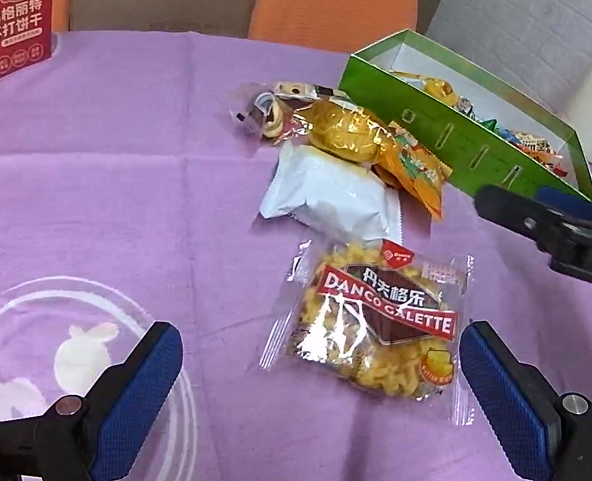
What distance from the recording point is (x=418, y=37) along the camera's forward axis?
44.7 centimetres

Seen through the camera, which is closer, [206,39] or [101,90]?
[101,90]

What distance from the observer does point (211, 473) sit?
148 millimetres

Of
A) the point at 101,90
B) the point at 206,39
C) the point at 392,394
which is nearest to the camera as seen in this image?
the point at 392,394

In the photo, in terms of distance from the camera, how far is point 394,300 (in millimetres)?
202

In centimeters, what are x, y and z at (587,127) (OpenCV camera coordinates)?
(50.3, -19.0, 49.8)

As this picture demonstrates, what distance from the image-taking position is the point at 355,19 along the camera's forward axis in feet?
2.227

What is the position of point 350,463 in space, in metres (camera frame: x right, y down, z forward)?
(0.025, 0.111, 0.166)

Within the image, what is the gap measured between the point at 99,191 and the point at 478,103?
0.471 m

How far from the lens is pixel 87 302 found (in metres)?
0.183

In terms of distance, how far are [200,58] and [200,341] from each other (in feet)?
1.056

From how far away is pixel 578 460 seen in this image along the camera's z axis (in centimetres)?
4.9

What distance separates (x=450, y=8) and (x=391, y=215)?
104.0cm

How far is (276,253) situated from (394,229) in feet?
0.283

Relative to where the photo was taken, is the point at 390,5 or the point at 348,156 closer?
the point at 348,156

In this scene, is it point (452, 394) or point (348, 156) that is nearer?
point (452, 394)

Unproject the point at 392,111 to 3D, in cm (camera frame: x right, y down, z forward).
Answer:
(8.8, -11.8, 32.9)

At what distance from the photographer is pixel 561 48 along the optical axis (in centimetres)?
61.5

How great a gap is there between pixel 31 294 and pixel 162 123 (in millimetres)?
178

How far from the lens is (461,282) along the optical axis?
0.701 ft

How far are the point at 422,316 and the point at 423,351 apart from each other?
0.83 inches

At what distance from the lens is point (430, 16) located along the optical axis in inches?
40.52

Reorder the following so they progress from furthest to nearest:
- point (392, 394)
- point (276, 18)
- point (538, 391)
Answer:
point (276, 18)
point (392, 394)
point (538, 391)
